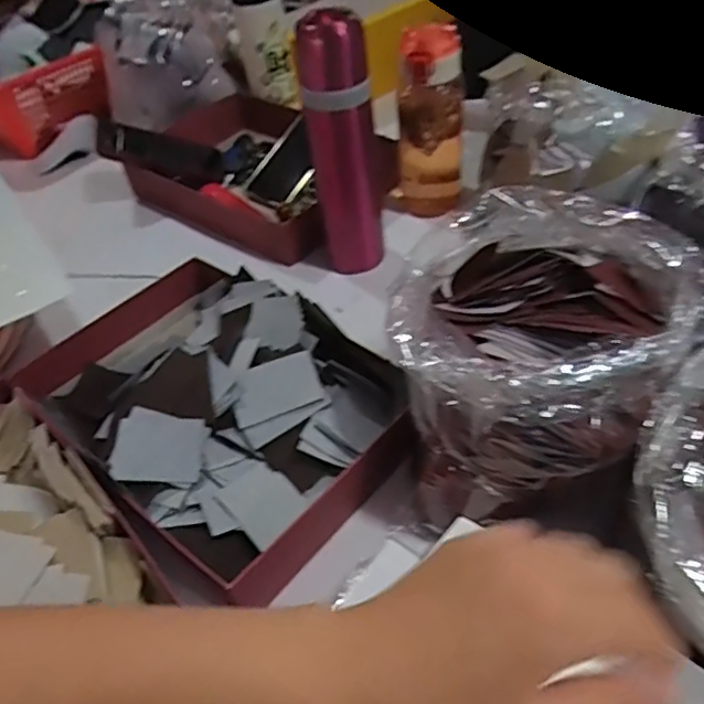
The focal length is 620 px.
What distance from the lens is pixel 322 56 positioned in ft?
1.716

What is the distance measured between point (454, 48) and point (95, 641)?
600 millimetres

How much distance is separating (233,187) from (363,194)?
24.6 centimetres

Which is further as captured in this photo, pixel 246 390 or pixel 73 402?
pixel 73 402

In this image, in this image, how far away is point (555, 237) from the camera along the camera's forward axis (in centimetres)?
46.9

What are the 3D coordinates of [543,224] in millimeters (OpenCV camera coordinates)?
(144, -96, 465)

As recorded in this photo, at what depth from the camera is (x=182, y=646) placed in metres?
0.220

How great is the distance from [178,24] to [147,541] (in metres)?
0.678

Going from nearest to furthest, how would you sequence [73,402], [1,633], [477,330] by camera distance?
1. [1,633]
2. [477,330]
3. [73,402]

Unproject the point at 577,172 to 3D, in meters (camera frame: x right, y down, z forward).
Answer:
(0.218, -0.173, 0.598)

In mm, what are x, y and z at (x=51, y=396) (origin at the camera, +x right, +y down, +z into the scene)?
(-265, 39, 546)

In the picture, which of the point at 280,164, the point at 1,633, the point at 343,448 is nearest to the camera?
the point at 1,633

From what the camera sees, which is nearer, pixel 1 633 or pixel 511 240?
pixel 1 633

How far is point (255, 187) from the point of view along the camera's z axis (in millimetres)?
767

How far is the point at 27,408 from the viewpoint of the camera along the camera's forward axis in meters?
0.496

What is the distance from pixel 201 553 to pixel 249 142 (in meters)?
0.575

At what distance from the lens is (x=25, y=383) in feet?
1.746

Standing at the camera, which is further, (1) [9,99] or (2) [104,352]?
(1) [9,99]

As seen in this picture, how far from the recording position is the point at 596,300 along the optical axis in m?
0.406

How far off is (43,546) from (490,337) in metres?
0.324

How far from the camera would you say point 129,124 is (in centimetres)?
87.6

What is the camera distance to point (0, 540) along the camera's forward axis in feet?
1.329

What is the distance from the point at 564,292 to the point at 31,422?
1.372 feet
